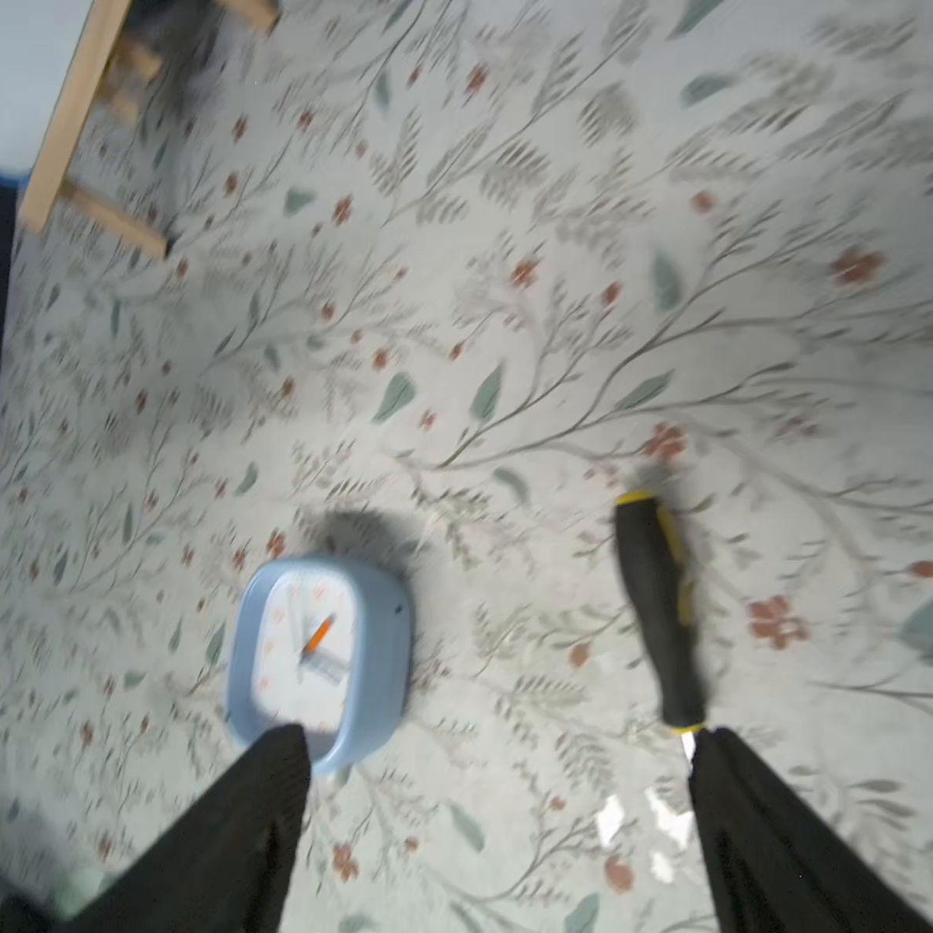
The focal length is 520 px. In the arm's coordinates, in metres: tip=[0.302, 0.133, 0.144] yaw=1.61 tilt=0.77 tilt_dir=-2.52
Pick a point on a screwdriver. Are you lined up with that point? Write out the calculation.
Screwdriver: pixel (660, 616)
Spot straight below the gripper: (653, 649)
Gap right in the image ≈ 0.004 m
Gap up in the image ≈ 0.013 m
Image right, in the arm's axes = (cos(yaw), sin(yaw)) = (cos(1.61), sin(1.61)) = (-0.039, 0.999)
Image up, in the arm's axes = (-sin(yaw), cos(yaw)) = (-0.999, -0.039)
Move = gap right × image right + gap up × image up = 0.004 × (-0.039, 0.999) + 0.013 × (-0.999, -0.039) = (-0.013, 0.003) m
Target = tip + move = (0.302, 0.133) + (-0.013, 0.003) = (0.289, 0.136) m
Distance to move = √((-0.013)² + 0.003²) = 0.013 m
Lined up (within 0.02 m)? 0.013 < 0.02, so yes
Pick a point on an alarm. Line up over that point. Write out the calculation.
Alarm: pixel (318, 647)
Spot straight below the gripper: (653, 649)
Gap right in the image ≈ -0.180 m
Gap up in the image ≈ -0.015 m
Image right, in the arm's axes = (cos(yaw), sin(yaw)) = (cos(1.61), sin(1.61)) = (-0.039, 0.999)
Image up, in the arm's axes = (-sin(yaw), cos(yaw)) = (-0.999, -0.039)
Move = gap right × image right + gap up × image up = -0.180 × (-0.039, 0.999) + (-0.015) × (-0.999, -0.039) = (0.022, -0.179) m
Target = tip + move = (0.302, 0.133) + (0.022, -0.179) = (0.324, -0.046) m
Distance to move = √(0.022² + (-0.179)²) = 0.180 m
Lined up to begin with (within 0.02 m)? 0.180 ≥ 0.02, so no
